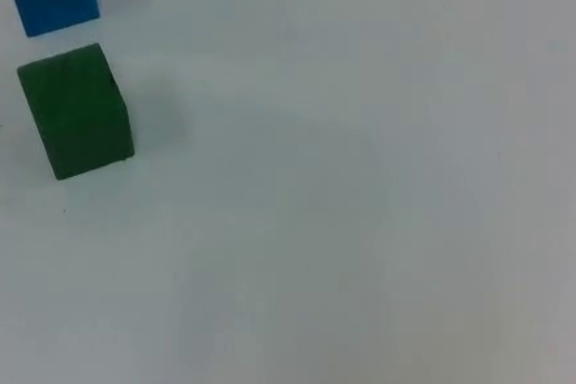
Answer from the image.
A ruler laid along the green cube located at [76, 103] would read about 0.067 meters.
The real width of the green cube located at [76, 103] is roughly 0.047 meters.
